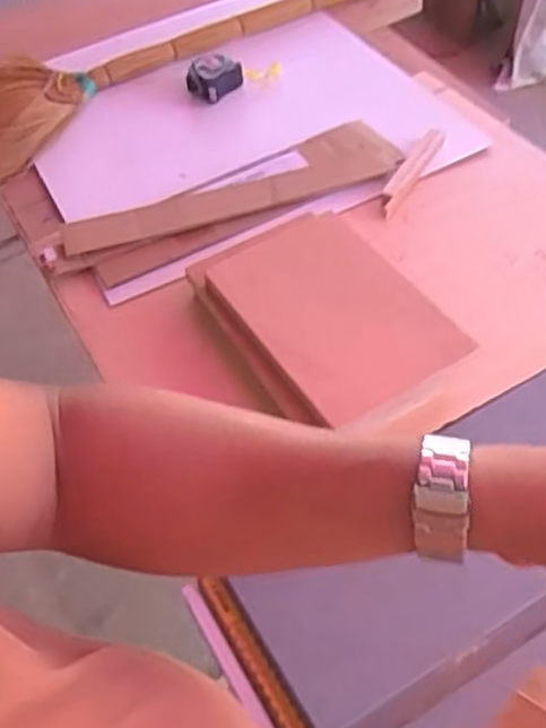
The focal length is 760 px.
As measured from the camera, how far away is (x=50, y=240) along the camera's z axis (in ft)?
2.652

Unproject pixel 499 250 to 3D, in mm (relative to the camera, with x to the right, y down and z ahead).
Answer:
(228, -117, 784)

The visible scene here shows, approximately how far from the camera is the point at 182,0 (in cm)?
114.8

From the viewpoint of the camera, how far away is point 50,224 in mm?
826

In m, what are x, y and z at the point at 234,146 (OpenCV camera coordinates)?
(-0.047, -0.261, 0.899)

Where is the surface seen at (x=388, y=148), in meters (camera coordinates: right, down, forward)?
(0.131, -0.248, 0.875)

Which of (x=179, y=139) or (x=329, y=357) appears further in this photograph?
(x=179, y=139)

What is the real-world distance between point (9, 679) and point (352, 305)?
1.613ft

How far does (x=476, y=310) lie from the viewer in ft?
2.441

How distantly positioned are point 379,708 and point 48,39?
103.9 centimetres

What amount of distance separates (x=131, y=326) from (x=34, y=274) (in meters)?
1.040

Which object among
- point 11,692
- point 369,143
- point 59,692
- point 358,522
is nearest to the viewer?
point 11,692

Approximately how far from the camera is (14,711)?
0.787 feet

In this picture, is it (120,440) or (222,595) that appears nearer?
(120,440)

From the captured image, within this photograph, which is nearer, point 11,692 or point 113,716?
point 11,692

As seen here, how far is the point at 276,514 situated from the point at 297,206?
52.9 centimetres

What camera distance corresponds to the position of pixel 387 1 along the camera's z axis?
3.513 ft

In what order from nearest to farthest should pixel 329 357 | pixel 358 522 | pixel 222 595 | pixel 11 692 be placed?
pixel 11 692 → pixel 358 522 → pixel 222 595 → pixel 329 357

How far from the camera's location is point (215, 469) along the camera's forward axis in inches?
13.59

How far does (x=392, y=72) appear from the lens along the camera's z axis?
95.6 cm

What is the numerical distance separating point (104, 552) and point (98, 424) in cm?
7.9

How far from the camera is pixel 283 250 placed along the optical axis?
0.730 m

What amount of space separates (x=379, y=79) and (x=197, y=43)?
0.260 meters
